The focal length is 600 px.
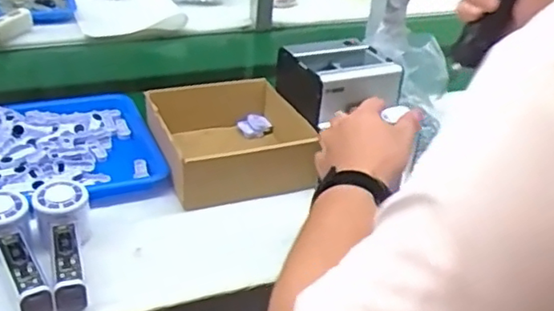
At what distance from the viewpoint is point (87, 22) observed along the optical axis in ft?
4.236

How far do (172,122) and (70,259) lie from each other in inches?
13.74

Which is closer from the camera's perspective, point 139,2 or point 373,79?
point 373,79

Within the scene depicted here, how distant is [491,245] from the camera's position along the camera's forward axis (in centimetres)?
27.4

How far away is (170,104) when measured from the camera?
0.882 metres

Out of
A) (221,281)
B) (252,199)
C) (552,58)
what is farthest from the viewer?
(252,199)

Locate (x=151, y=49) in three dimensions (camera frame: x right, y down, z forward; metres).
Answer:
(-0.269, -0.228, 1.279)

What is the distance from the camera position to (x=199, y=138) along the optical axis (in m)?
0.909

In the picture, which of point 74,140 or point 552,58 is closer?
point 552,58

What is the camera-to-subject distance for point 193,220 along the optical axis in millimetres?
722

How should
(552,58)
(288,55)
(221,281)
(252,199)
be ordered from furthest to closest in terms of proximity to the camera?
(288,55) > (252,199) > (221,281) > (552,58)

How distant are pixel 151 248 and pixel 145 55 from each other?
2.232 feet

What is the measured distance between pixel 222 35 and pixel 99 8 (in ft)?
0.945

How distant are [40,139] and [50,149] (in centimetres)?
3.4

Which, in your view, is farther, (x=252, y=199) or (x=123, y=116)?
(x=123, y=116)

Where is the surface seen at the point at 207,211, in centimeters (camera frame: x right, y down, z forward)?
(-8.6, 6.9, 73.7)

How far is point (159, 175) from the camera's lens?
754 millimetres

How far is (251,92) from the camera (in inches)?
35.50

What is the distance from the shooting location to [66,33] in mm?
1218

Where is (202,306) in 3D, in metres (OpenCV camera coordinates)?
(-0.076, 0.154, 0.611)

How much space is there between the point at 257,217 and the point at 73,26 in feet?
2.345

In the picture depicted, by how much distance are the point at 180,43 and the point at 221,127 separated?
1.504ft

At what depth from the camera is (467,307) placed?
28.4 centimetres
